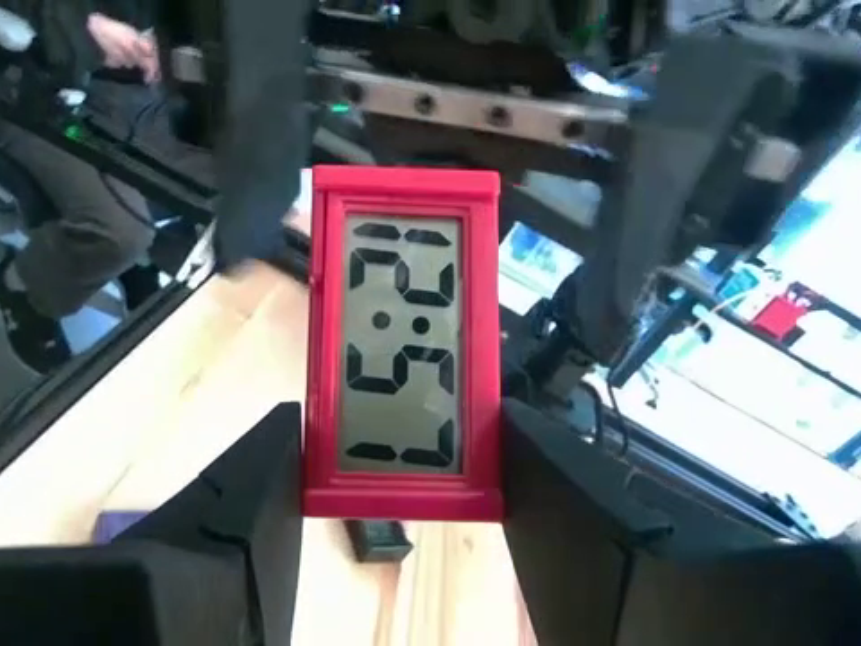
The digit display has a depth from the camera of 0.10 m.
From the image, the width of the digit display is estimated at 0.02 m.
The physical length of the digit display comes to roughly 0.05 m.
